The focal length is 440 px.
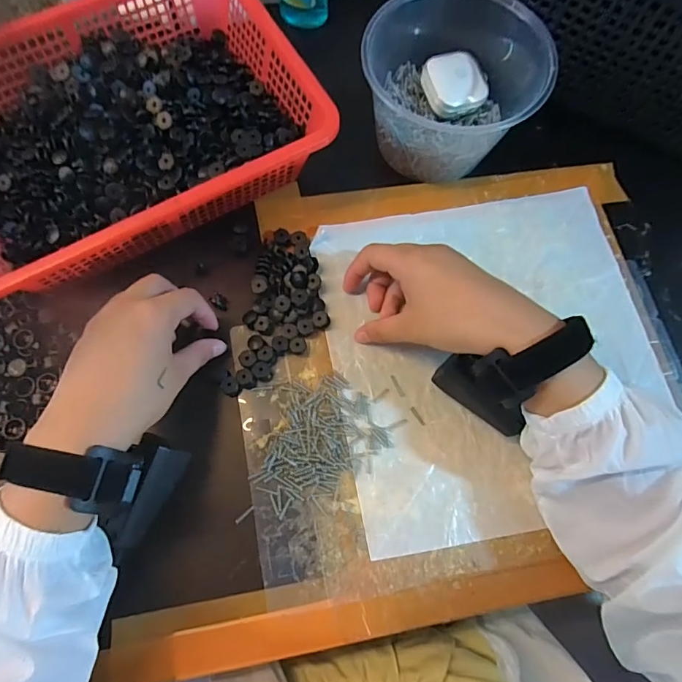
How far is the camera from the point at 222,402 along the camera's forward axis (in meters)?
0.345

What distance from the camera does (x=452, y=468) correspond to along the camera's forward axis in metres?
0.332

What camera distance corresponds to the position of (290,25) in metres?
0.483

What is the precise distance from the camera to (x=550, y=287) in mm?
385

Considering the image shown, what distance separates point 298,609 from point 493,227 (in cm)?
34.5

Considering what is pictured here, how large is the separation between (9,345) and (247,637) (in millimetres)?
284

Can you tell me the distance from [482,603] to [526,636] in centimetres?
6.9

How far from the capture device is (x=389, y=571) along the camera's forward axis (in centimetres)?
30.8

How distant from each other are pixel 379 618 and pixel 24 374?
0.321m

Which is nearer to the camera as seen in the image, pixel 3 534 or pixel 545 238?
pixel 3 534

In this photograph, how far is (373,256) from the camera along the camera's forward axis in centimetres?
33.6

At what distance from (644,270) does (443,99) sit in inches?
8.91

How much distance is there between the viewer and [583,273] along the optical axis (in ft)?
1.288

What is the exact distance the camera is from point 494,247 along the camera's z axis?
394mm

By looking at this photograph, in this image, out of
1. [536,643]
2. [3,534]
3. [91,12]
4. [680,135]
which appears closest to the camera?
[3,534]

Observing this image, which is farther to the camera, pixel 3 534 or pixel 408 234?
pixel 408 234

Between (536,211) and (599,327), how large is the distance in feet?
0.379

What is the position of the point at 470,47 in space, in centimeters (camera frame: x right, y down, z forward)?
(10.9, -25.0, 40.0)

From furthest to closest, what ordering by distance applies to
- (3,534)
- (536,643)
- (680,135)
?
(680,135) → (536,643) → (3,534)

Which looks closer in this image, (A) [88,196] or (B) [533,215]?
(A) [88,196]

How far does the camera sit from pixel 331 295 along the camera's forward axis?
372mm

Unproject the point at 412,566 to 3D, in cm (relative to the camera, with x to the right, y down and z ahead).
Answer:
(5.1, 16.1, 31.0)

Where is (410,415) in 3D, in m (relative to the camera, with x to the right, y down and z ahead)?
(0.053, 0.059, 0.346)
